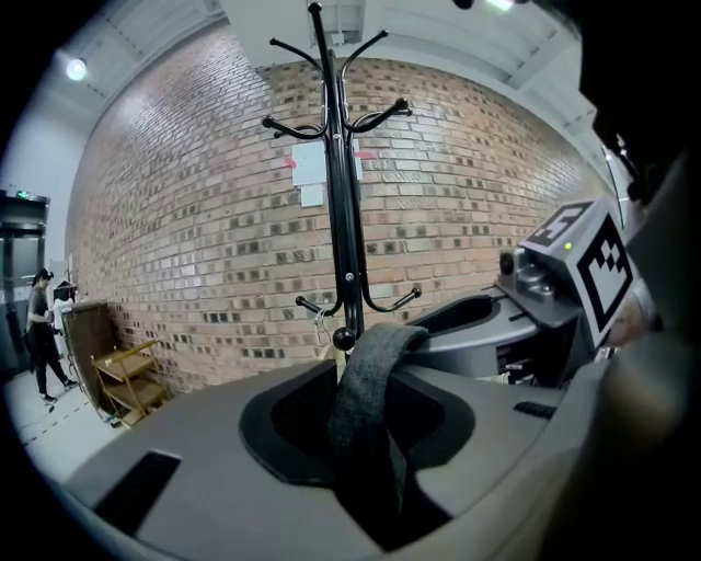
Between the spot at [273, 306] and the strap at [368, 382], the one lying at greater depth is the spot at [273, 306].
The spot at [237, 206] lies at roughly 612 mm from the camera.
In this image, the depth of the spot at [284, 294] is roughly 658 mm.
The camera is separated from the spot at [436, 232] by 669 mm.
